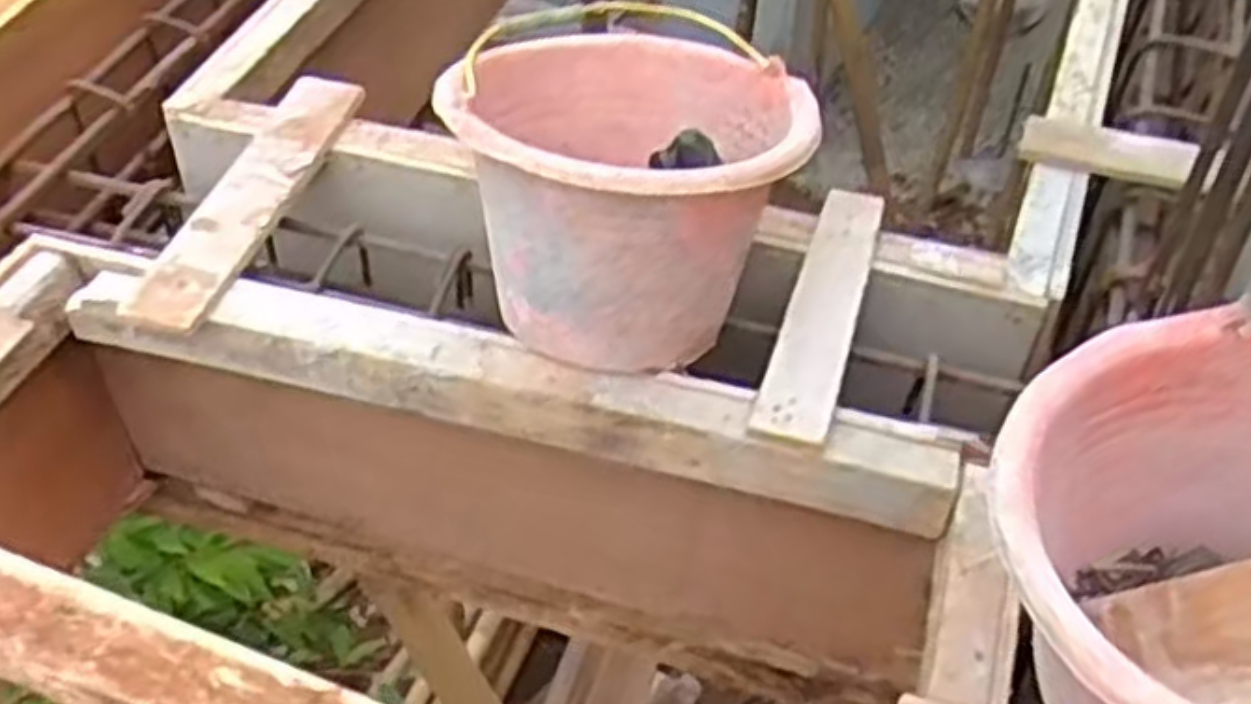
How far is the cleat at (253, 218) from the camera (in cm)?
110.1
